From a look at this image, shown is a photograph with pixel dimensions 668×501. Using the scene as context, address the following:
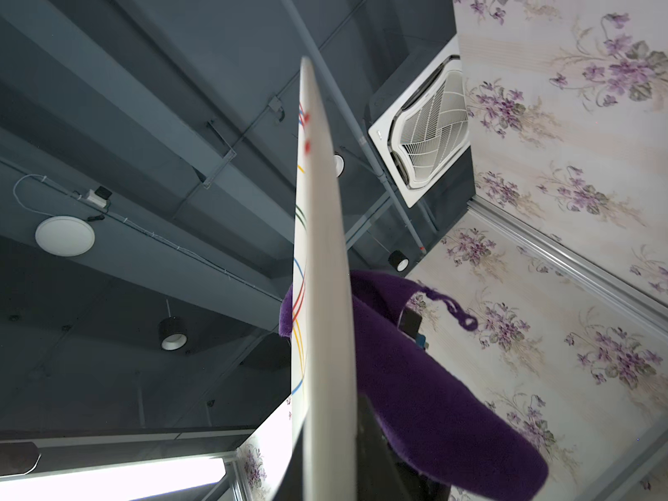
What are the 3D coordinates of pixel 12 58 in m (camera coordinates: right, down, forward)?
(-1.732, -0.963, 1.512)

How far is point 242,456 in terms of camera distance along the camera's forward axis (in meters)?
0.87

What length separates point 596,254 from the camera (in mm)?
592

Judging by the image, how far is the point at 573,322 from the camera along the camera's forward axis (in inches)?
24.33

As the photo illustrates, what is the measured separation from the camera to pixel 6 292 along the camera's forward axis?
6.727 ft

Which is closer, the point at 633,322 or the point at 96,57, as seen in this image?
the point at 633,322

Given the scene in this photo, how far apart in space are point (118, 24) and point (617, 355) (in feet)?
8.52

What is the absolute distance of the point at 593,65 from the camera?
0.35m

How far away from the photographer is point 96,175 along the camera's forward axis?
195.2 centimetres

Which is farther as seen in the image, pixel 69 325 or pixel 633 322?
pixel 69 325

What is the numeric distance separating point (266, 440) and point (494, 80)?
101.4cm

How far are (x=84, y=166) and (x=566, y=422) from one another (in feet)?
8.76

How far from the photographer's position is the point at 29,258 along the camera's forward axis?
2.01 m

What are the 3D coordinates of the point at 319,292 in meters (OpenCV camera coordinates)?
(-0.004, 0.011, 0.077)

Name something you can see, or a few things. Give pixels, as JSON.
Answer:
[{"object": "cloth", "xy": [431, 391]}, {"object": "plate", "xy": [324, 282]}]

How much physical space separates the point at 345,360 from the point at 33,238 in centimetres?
218.5

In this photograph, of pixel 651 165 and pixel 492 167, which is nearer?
pixel 651 165

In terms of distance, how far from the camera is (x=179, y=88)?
1957mm
